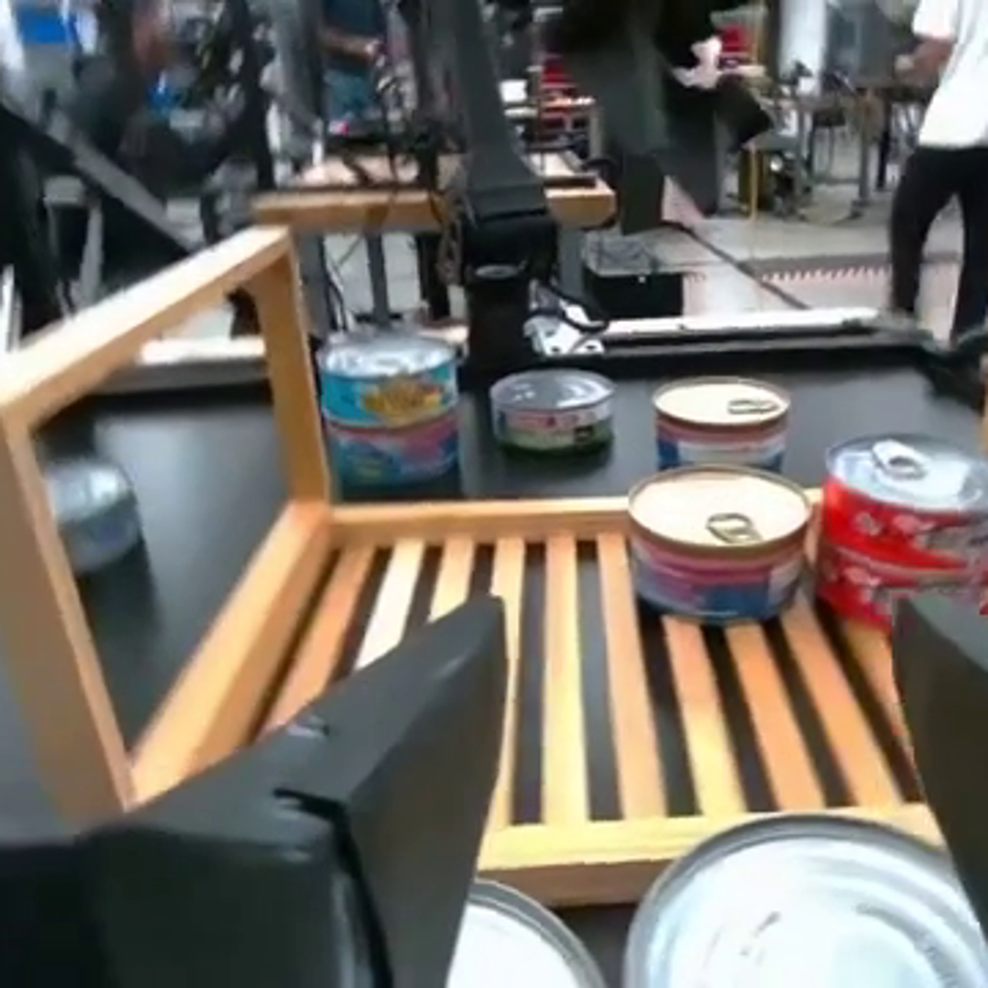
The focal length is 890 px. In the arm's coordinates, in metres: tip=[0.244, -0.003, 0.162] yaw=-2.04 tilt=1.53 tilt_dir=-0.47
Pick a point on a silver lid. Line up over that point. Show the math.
Silver lid: at (786, 920)
Going straight down, the gripper lands: below the picture
Offset right in the picture ≈ 0.031 m
Offset up in the picture ≈ 0.051 m
Picture right, in the arm's axes = (cos(yaw), sin(yaw)) = (cos(-2.04), sin(-2.04)) = (-0.452, -0.892)
Picture up, in the arm's axes = (-sin(yaw), cos(yaw)) = (0.892, -0.452)
Move = offset right * picture right + offset up * picture up = 0.031 * (-0.452, -0.892) + 0.051 * (0.892, -0.452) = (0.031, -0.051) m
Goal = tip + move = (0.244, -0.003) + (0.031, -0.051) = (0.275, -0.054) m
Length of the move = sqrt(0.031^2 + (-0.051)^2) = 0.060 m
Lined up before the move (within 0.02 m)? 0.060 >= 0.02, so no
